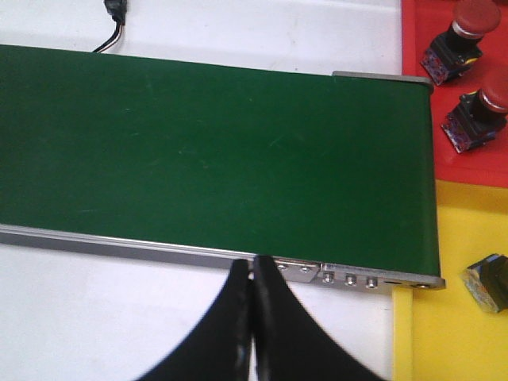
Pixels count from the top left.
the way the red mushroom-head button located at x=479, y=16 has to move sideways to be horizontally centred in the shot: left.
Considering only the image's vertical axis, the way the red mushroom-head button lies from the red tray located at x=482, y=166 is up.
The gripper lines up with the red tray located at x=482, y=166 by moving to the right.
